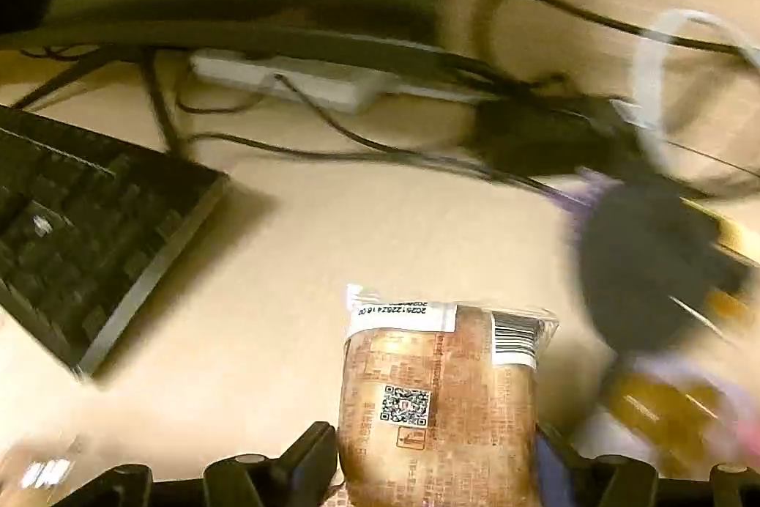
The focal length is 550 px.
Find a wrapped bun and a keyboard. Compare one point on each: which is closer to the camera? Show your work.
Wrapped bun: pixel (437, 412), depth ≈ 13.1 cm
Keyboard: pixel (56, 221), depth ≈ 26.9 cm
Depths: 13.1 < 26.9
Closer: wrapped bun
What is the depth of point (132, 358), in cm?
25.0
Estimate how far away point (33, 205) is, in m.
0.282
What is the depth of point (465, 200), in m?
0.313
